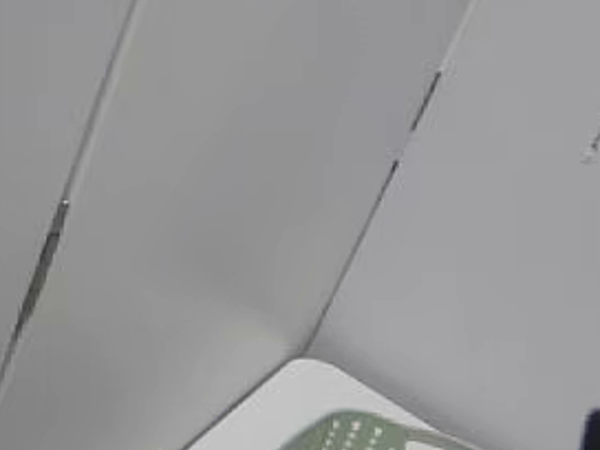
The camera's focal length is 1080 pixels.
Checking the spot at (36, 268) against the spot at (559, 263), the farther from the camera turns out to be the spot at (559, 263).
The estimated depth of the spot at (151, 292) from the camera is 17 in.
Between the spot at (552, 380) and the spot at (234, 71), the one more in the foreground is the spot at (234, 71).
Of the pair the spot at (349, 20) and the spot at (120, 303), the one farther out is the spot at (349, 20).
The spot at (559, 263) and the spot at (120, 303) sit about 14 in from each other.
